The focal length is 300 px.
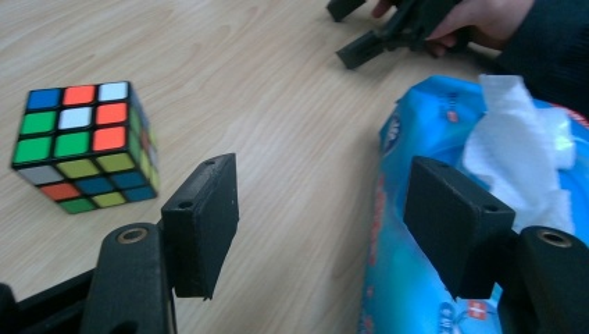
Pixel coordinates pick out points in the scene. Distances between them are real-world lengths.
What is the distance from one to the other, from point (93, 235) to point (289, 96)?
18.2 centimetres

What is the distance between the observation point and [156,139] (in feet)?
0.76

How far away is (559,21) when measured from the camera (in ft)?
0.84

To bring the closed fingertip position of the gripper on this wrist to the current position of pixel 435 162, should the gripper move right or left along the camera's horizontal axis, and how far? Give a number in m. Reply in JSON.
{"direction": "right", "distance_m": 0.035}

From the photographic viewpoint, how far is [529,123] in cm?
14.0

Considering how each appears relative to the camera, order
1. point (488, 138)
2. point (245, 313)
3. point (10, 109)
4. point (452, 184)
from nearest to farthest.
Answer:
point (452, 184) < point (488, 138) < point (245, 313) < point (10, 109)

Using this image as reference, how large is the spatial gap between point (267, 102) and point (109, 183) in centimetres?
14.0

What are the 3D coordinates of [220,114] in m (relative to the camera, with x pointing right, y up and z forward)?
(-0.062, 0.044, 0.253)

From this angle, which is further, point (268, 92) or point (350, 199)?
point (268, 92)

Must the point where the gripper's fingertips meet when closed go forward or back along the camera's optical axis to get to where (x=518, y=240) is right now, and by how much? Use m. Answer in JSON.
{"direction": "back", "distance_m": 0.048}

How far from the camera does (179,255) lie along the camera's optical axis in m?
0.07

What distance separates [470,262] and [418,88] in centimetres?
15.5

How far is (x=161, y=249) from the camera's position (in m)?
0.06

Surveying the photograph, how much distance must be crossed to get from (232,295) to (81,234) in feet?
0.34

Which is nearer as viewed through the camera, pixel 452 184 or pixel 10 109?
pixel 452 184

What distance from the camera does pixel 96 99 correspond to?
17.6 cm

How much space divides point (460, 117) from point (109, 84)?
21.6 cm

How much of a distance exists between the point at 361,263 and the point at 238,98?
0.556 ft

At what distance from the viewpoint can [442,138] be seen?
173 mm

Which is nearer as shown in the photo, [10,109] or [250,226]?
[250,226]

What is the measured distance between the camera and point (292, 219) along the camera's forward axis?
209mm

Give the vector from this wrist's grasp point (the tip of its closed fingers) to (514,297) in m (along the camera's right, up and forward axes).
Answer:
(0.038, -0.020, -0.049)

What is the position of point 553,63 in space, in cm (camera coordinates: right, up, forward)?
(23.5, 9.5, 27.2)

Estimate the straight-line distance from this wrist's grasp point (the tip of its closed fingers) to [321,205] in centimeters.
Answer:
10.6

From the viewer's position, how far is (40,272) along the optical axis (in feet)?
0.58

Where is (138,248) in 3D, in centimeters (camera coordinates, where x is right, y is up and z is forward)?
(-3.3, -1.7, 6.3)

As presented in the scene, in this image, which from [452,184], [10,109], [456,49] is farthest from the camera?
[456,49]
